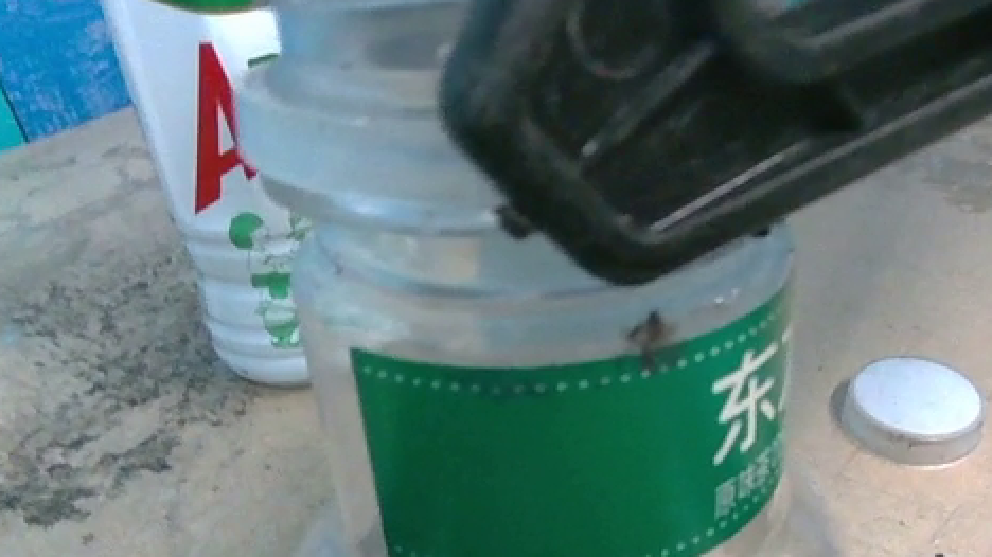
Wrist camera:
Compute the depth of the white cap at (912,409) in camera coordinates. Use cm. Digits only. -> 24.3
Before I do anything, I need to know how wide the white cap at (912,409) is. Use cm. Digits only. -> 4.0
